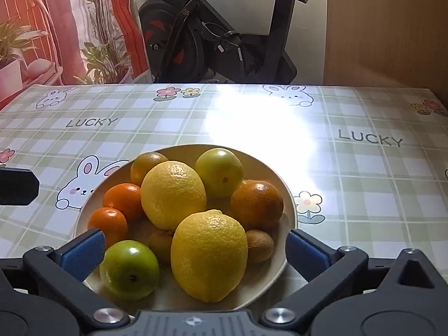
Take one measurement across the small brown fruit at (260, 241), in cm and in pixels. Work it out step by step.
True span ≈ 2.5 cm
Edges: (259, 229), (262, 262)
Apparent span = √((262 − 259)² + (262 − 229)²) = 33 px
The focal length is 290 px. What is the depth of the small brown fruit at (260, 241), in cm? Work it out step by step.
Depth = focal length × true span ÷ apparent span = 290 × 2.5 ÷ 33 = 22.0 cm
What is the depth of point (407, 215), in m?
0.224
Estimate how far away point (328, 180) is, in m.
0.278
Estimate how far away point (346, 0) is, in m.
0.428
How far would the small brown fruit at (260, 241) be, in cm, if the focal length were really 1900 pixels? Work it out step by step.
Depth = focal length × true span ÷ apparent span = 1900 × 2.5 ÷ 33 = 143.9 cm
